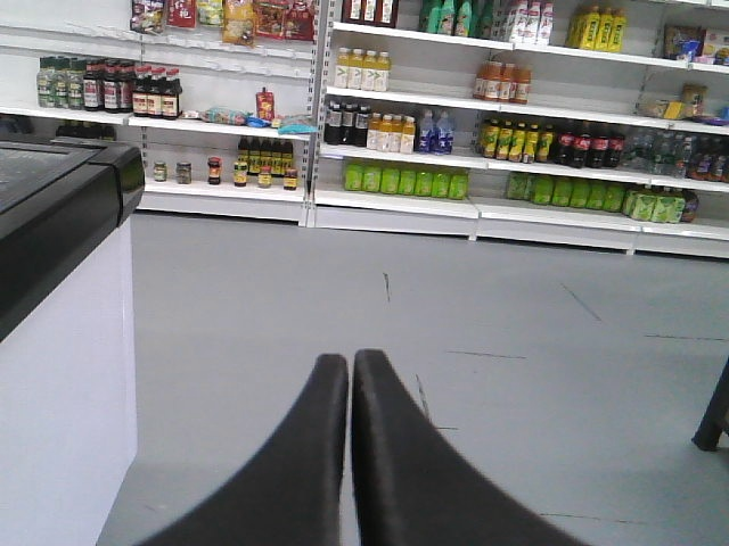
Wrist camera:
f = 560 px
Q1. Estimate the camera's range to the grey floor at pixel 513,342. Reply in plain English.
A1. About 2.04 meters from the camera.

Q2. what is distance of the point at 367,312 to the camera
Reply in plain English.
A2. 2.14 meters from the camera.

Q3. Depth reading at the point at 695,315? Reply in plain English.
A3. That's 2.44 meters.

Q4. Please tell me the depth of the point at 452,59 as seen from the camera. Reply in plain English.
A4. About 3.04 meters from the camera.

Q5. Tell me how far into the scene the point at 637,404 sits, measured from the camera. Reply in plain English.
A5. 1.77 meters.

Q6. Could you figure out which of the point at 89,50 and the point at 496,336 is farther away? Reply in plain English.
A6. The point at 89,50 is the farther one.

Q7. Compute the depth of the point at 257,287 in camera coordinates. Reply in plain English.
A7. The camera is 2.22 meters from the point at 257,287.

